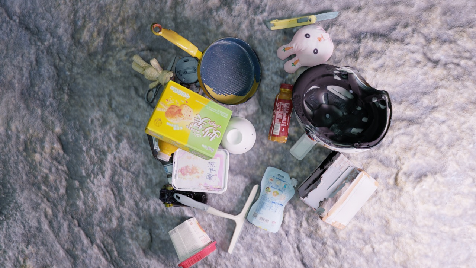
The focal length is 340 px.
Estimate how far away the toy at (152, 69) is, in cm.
106.3
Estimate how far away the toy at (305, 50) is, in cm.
101.1
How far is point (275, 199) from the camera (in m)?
1.042
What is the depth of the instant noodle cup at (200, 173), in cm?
106.4
